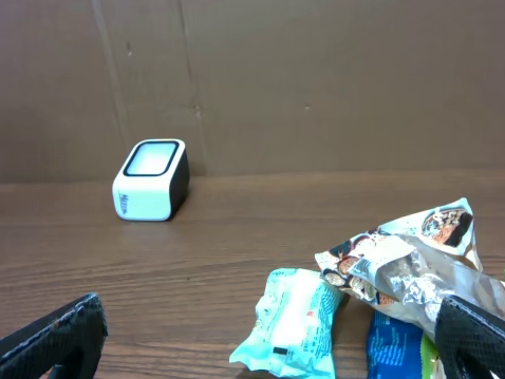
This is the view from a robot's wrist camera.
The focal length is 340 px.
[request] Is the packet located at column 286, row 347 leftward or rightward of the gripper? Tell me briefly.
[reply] The packet located at column 286, row 347? right.
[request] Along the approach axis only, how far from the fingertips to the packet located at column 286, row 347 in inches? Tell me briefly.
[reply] 4.4 inches ahead.
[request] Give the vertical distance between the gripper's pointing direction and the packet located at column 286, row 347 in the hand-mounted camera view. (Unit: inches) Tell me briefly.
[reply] I'd say 5.7 inches down.
